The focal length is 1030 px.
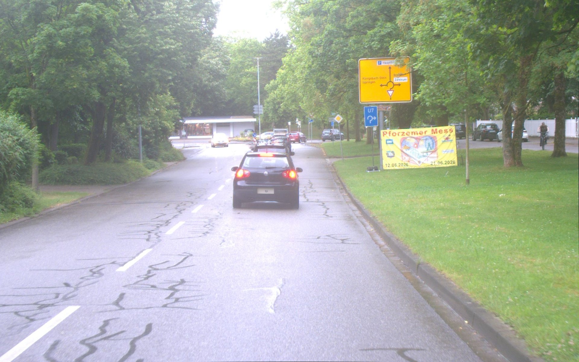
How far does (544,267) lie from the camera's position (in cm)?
1183

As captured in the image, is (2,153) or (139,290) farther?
(2,153)

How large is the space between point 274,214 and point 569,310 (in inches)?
599

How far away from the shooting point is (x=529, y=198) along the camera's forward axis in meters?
24.4

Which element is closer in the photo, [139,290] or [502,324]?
[502,324]

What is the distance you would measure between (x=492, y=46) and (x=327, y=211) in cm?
562

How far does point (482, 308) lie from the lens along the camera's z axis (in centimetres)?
939

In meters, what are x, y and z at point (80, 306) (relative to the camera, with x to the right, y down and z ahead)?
(-2.05, 1.27, 10.23)

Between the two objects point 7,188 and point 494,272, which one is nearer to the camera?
point 494,272

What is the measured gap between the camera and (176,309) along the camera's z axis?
1009 centimetres

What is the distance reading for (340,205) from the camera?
27579 millimetres

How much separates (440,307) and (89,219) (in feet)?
46.5

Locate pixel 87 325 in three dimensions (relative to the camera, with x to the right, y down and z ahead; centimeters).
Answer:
(-177, 130, 913)

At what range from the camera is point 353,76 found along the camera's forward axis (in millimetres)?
56282

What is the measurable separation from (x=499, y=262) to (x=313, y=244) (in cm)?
494

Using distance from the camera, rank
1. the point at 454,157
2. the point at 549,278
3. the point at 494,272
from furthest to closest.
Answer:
the point at 454,157 > the point at 494,272 > the point at 549,278

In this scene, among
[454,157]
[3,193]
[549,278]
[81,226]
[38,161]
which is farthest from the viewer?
[454,157]

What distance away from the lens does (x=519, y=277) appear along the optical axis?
11.1 m

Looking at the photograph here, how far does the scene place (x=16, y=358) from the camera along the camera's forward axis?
25.1 feet

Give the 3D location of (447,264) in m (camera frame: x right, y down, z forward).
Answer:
(1.93, 1.05, 12.48)

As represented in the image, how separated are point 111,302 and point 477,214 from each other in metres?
11.2

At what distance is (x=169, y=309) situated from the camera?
10.0 meters

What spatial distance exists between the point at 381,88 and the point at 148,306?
1465 inches
